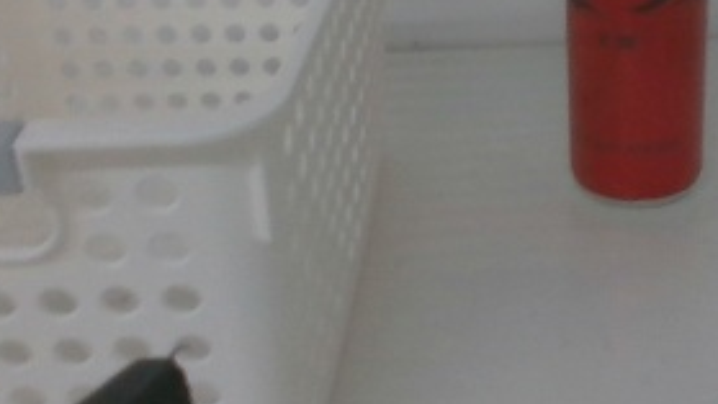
Prompt: Where along the depth axis is the dustbin seen at (209, 3), counting from the camera?
A. 313mm
B. 503mm
Response: B.

Prompt: How far away from the viewer does the can seen at (634, 14) sit?
A. 224mm
B. 424mm
C. 801mm
Response: B.

Prompt: How far does the camera sit from the surface at (39, 292)?
A. 292mm
B. 171mm
Response: A.

Prompt: Measure how much further back the surface at (456, 227) is relative to the surface at (304, 204).
A. 84mm
B. 174mm
Response: B.

